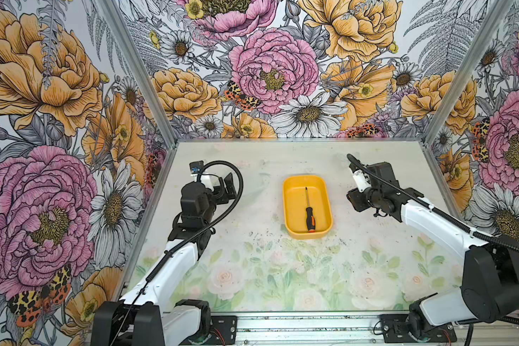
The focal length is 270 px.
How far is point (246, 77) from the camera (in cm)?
103.7
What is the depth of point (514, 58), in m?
0.806
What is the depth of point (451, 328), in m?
0.751
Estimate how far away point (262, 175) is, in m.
1.109
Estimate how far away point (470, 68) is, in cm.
97.3
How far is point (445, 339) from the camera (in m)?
0.733
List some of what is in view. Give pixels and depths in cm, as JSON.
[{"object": "screwdriver black orange handle", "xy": [310, 224], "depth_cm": 93.6}, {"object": "yellow plastic bin", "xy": [296, 200], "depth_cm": 104.4}]
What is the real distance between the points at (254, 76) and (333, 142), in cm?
47.4
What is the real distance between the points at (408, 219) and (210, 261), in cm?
62.8
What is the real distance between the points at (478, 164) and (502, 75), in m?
0.299
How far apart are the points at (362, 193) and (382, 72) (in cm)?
50.5
